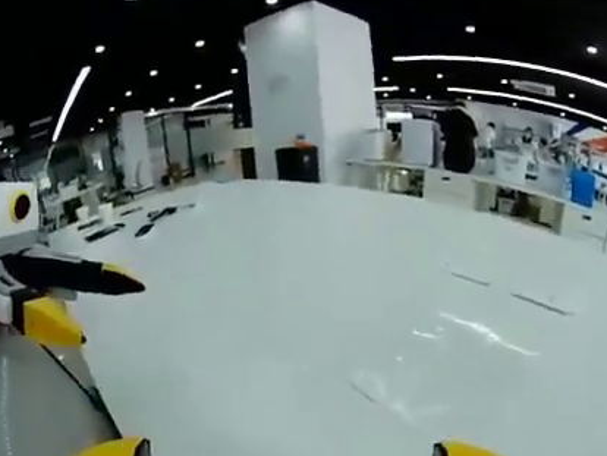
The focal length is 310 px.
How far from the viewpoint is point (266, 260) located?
2.040 ft

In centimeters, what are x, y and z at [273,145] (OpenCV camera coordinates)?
(-32.4, -93.4, 339.7)

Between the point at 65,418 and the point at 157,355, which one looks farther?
the point at 157,355

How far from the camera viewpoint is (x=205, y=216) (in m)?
1.026

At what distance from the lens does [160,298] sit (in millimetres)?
487

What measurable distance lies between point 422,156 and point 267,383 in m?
2.552

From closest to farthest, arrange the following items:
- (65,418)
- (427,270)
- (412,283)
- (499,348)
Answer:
(65,418)
(499,348)
(412,283)
(427,270)

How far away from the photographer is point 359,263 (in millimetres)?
589

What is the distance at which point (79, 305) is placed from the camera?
1.548 ft

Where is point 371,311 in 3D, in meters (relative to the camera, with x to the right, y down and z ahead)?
(0.099, 0.118, 0.427)

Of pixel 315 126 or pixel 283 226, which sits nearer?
pixel 283 226

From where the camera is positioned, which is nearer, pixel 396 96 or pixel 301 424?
pixel 301 424

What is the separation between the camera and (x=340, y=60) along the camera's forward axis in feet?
9.560

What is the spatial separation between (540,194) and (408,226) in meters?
1.753

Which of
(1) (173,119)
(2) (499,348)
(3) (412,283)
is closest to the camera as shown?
(2) (499,348)

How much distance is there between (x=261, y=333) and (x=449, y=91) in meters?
6.919

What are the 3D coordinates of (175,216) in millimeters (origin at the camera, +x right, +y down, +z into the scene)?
(-473, -58, 1087)

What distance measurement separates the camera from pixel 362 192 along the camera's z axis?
4.164 ft

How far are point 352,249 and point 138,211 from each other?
1.047 metres

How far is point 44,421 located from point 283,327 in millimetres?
333

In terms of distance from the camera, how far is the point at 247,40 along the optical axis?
10.989 feet

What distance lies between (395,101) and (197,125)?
391.0cm

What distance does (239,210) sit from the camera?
3.503 ft
